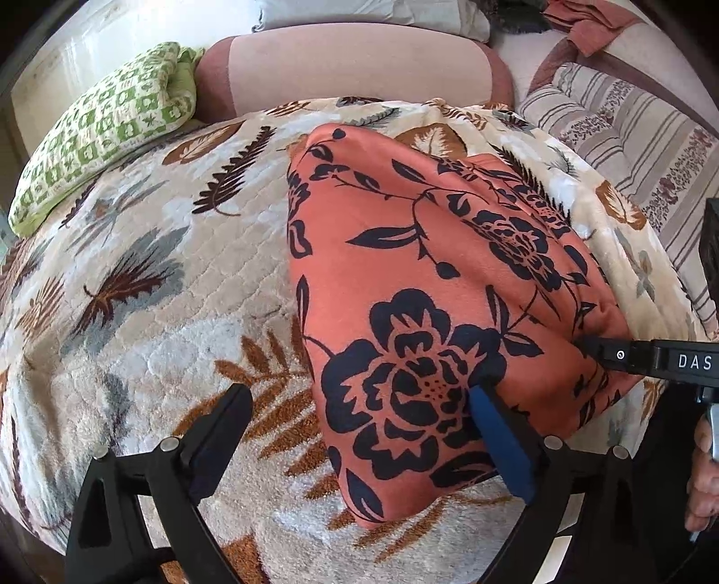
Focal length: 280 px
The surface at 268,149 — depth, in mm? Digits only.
309

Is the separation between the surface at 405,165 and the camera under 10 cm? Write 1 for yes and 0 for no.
0

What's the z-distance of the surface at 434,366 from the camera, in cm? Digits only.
10.5

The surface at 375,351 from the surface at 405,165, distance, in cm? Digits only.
14.7

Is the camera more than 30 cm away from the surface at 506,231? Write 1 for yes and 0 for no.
0

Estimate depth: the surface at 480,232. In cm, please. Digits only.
14.8

